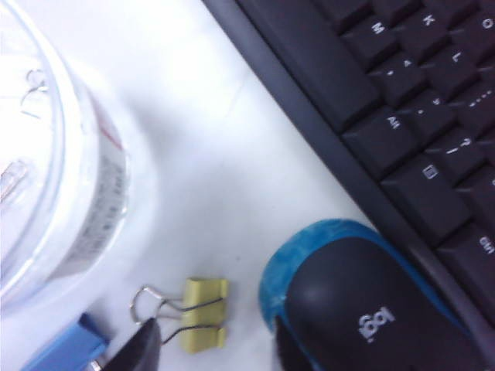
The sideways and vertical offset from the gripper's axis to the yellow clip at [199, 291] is 1.2 cm to the left and 2.4 cm down.
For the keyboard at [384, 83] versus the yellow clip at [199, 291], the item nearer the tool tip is the yellow clip.
